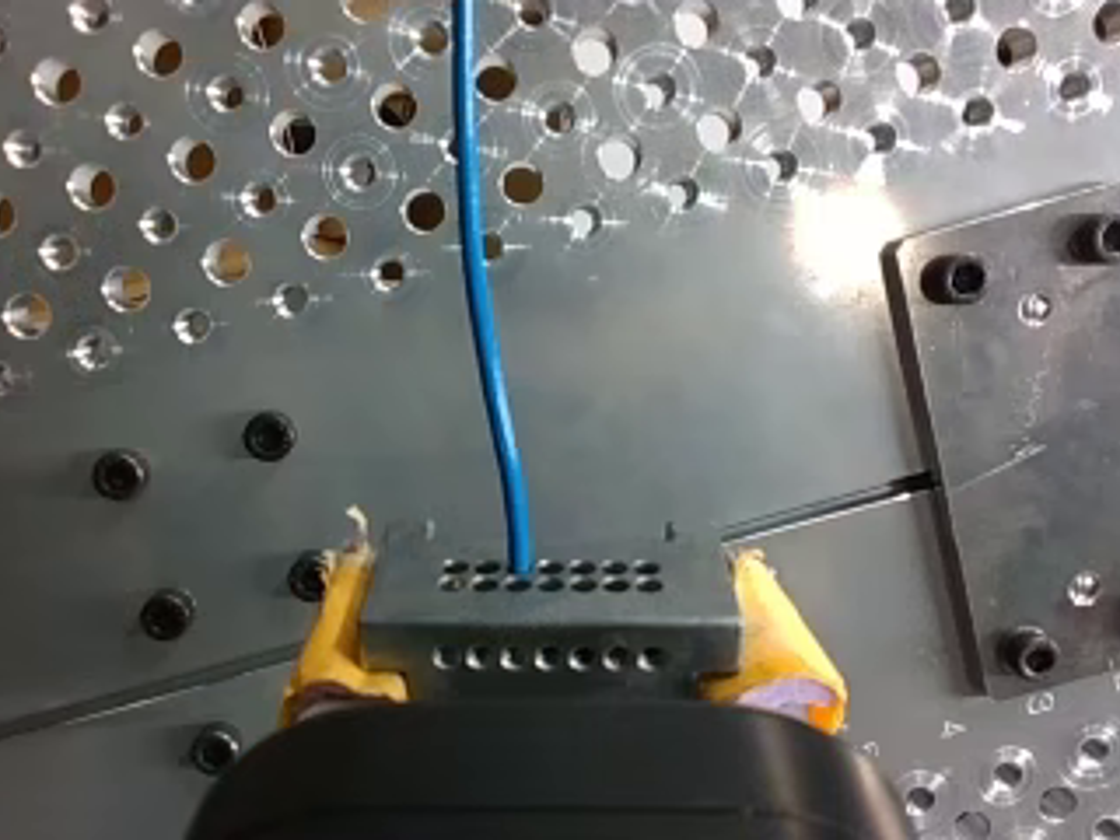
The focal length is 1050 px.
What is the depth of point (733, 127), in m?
0.207
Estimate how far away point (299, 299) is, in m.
0.210
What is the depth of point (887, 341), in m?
0.216
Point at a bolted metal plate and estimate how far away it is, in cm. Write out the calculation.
Pixel: (1058, 435)
Edges: (1006, 208), (1098, 671)
Size in pixels = sqrt((1098 - 1006)^2 + (671 - 208)^2) = 472 px
Actual size ≈ 10.0 cm
Distance = focal length * actual size / size in pixels = 1050 * 10.0 / 472 = 22.2 cm
